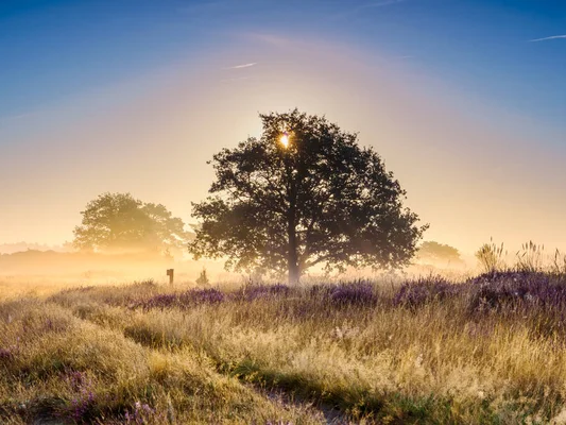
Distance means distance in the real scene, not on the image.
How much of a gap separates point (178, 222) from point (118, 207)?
17.4 meters

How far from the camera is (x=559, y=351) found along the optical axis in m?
4.89

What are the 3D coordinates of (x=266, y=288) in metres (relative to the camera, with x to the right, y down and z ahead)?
(-0.52, 2.31, 12.03)

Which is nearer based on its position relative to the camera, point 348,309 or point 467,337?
point 467,337

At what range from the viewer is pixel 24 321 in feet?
28.9

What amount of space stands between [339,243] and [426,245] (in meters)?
48.3

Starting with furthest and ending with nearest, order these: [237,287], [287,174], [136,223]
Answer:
[136,223], [287,174], [237,287]

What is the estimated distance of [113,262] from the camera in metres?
57.1

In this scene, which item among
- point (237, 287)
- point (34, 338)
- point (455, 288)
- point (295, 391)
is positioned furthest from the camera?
point (237, 287)

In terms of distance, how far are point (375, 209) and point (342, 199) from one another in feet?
6.39

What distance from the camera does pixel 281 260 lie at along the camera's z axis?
77.9ft

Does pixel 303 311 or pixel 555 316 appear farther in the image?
pixel 303 311

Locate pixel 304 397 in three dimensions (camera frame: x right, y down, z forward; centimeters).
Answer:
(24, 204, 434)

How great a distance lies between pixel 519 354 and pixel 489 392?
1130mm

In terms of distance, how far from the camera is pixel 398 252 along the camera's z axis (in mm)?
22745

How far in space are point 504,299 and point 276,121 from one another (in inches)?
679

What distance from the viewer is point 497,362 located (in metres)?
4.55

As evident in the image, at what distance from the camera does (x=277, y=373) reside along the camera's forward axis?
190 inches

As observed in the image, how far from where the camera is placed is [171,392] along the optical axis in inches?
165

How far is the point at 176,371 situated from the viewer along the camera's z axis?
4.75 metres

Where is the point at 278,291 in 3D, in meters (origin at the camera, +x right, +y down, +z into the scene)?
(-0.12, 2.27, 11.31)

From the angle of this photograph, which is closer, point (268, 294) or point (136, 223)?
point (268, 294)

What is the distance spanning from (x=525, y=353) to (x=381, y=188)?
59.4 feet
